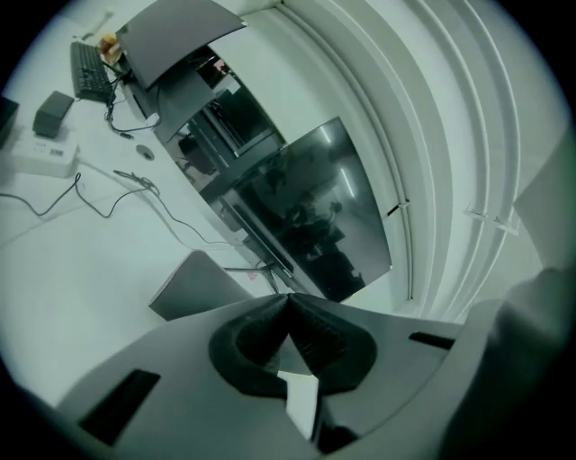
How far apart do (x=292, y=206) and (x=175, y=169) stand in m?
0.428

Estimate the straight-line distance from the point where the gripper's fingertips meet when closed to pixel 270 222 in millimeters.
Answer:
271

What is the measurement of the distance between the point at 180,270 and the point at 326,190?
0.380m

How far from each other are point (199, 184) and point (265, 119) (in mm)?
534

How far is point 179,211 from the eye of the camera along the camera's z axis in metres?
0.310

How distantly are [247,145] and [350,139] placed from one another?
1.947ft

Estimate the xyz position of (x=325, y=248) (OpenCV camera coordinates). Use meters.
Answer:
(0.120, 0.064, 0.420)

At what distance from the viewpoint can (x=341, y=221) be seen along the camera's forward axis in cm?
39.0

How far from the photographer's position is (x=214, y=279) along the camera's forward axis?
0.285 meters

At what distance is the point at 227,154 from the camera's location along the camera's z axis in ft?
2.252

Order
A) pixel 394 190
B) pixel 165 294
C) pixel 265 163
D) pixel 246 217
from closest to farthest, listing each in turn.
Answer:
pixel 165 294, pixel 265 163, pixel 246 217, pixel 394 190

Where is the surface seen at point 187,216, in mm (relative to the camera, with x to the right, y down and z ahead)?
(-273, -31, 329)

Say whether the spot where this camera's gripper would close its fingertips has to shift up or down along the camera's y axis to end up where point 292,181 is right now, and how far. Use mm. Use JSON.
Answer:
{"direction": "up", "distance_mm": 170}

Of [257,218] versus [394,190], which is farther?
[394,190]

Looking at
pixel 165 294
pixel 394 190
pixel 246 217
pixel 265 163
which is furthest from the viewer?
pixel 394 190

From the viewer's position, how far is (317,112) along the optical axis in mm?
620

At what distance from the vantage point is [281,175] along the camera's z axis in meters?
0.321

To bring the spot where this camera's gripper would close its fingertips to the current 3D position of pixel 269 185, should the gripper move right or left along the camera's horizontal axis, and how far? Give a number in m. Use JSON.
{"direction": "left", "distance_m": 0.051}

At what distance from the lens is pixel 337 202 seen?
1.195ft

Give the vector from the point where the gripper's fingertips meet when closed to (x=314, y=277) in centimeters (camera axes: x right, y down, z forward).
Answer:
(8.9, 12.1, 35.5)

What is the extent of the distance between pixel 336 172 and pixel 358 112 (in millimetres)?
717

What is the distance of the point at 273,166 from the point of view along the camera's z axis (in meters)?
0.310

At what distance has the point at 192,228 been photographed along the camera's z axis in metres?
0.323

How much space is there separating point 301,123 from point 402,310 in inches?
103.18

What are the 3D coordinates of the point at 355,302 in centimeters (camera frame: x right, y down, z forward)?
(70.4, 77.4, 123.9)

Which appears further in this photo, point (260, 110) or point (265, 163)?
point (260, 110)
